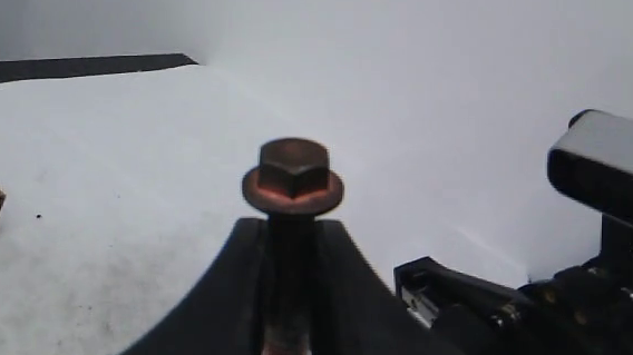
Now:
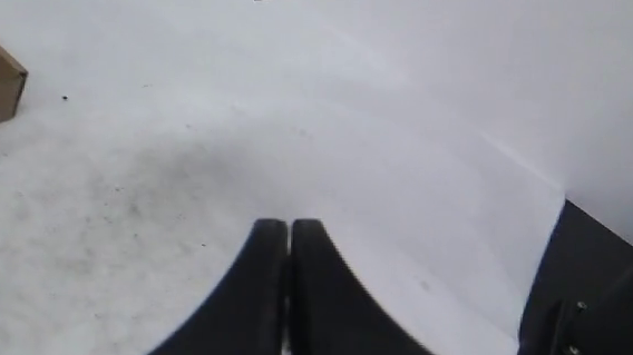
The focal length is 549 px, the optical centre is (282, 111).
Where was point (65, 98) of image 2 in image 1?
[38, 216]
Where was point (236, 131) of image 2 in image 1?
[208, 237]
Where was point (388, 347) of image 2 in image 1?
on the gripper
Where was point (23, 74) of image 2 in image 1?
[1, 197]
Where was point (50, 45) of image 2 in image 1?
[25, 163]
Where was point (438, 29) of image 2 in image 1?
[398, 123]
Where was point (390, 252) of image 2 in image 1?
hidden
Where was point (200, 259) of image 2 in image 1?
out of view
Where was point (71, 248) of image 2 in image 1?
out of view
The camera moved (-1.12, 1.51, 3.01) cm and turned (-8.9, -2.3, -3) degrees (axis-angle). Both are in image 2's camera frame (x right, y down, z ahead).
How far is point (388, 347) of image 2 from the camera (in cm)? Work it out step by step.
In image 1: it moves with the camera, so can't triangulate
Depth ≈ 7.0 cm
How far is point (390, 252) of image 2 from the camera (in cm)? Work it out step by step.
In image 1: hidden, so can't triangulate
Depth ≈ 46.6 cm
